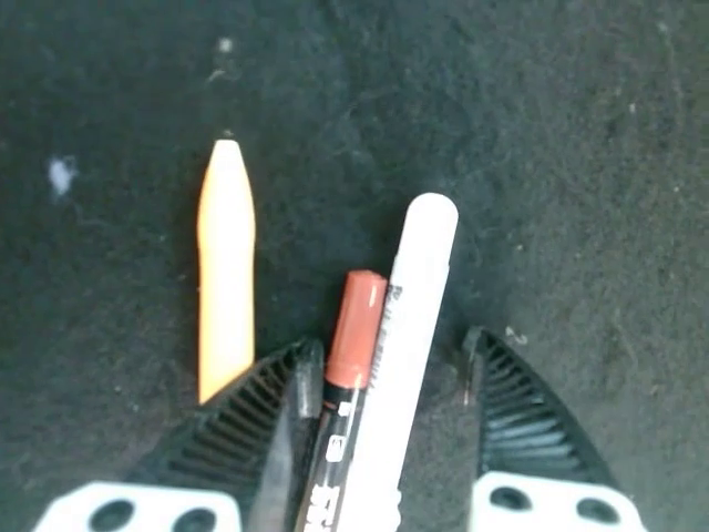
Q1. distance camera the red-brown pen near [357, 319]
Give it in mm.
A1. 131

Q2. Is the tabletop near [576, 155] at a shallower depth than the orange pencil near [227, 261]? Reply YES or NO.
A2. NO.

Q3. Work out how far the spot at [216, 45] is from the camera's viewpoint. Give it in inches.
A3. 4.7

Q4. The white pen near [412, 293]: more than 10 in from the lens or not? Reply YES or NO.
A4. NO.

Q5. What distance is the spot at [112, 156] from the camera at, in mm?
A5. 118

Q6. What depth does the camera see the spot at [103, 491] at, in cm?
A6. 7.5

